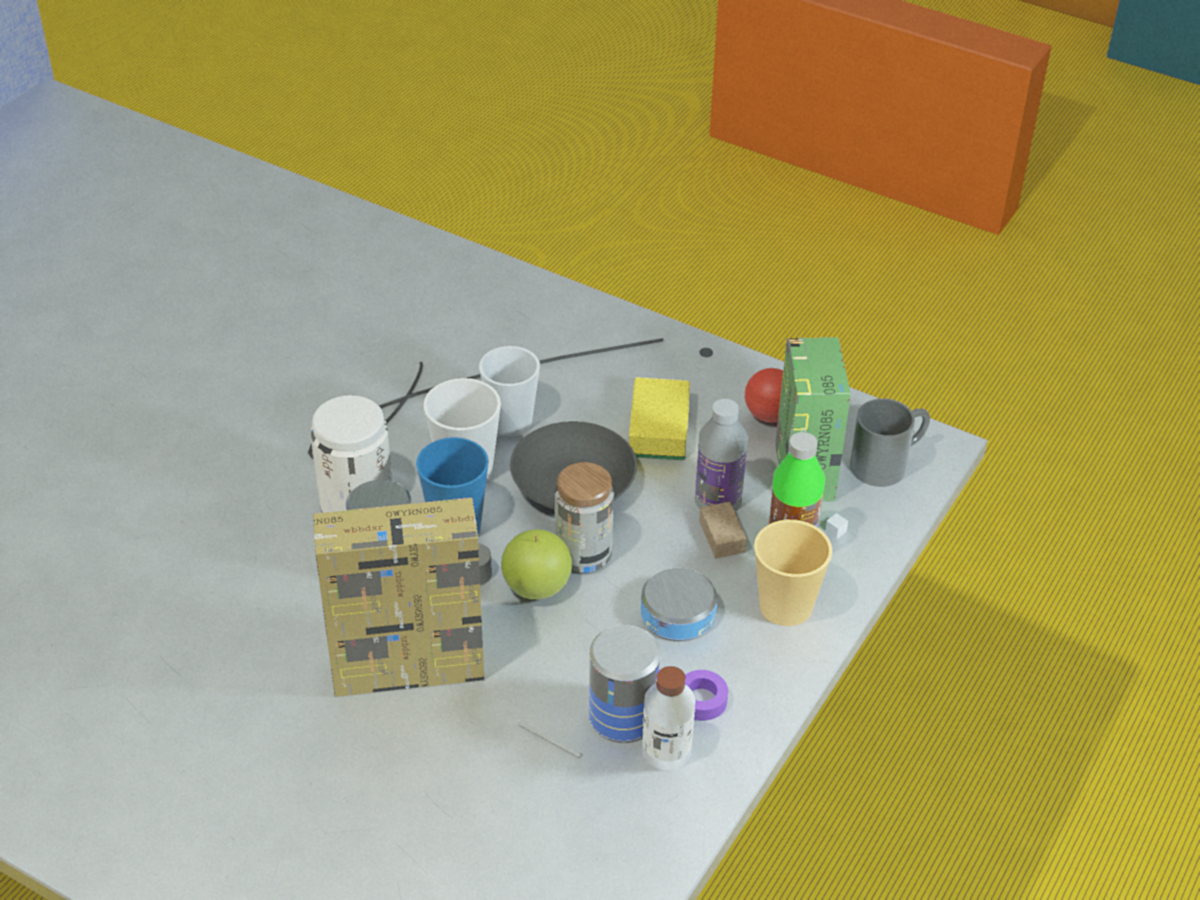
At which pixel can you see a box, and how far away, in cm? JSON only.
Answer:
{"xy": [401, 596], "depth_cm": 191.8}

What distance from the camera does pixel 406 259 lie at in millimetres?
2569

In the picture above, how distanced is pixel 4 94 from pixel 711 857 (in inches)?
66.40

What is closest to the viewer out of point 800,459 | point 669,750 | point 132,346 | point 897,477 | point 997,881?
point 669,750

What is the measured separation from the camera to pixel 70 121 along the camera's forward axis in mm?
2803

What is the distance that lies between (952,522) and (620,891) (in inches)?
67.46

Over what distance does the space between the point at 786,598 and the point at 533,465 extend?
385 millimetres

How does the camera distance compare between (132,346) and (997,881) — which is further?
(997,881)

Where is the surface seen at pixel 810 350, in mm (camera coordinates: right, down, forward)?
(246, -116, 2171)

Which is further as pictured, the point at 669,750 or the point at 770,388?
the point at 770,388

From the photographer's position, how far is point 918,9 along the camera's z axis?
3908 mm

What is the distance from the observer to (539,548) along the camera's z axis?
207.6 cm

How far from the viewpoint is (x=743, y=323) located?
3.81 m

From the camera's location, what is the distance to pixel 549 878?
1850mm

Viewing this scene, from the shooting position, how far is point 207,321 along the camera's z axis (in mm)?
2467

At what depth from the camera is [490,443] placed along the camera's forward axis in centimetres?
220.1

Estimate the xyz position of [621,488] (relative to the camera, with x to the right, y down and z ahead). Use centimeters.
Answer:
(2.6, 4.6, 222.3)

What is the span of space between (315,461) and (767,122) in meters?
2.28

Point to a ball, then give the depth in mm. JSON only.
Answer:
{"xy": [764, 394], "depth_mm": 2293}
